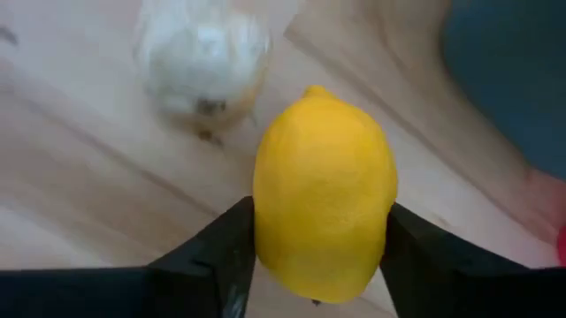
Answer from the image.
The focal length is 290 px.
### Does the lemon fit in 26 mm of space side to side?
No.

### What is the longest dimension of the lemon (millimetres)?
63 mm.

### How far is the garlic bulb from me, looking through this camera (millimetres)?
80 mm.

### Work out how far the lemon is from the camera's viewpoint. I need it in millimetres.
82 mm.

